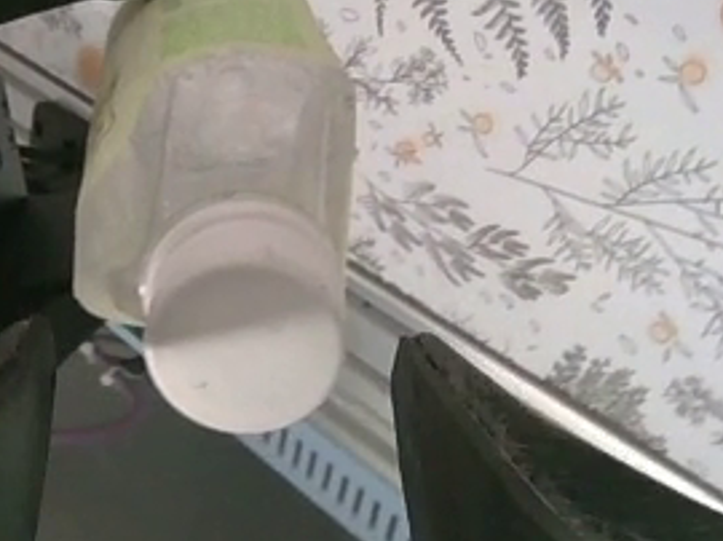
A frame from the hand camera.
[request] If the image is revealed gradually from the bottom up, which of the bottle at (218,159) or the white cap at (242,287) appears first? Format: JSON
[reply] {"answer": "the white cap"}
[request] If the picture loses rows of pixels from its bottom, does the white cap at (242,287) outlast the bottle at (218,159)? Format: JSON
[reply] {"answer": "no"}
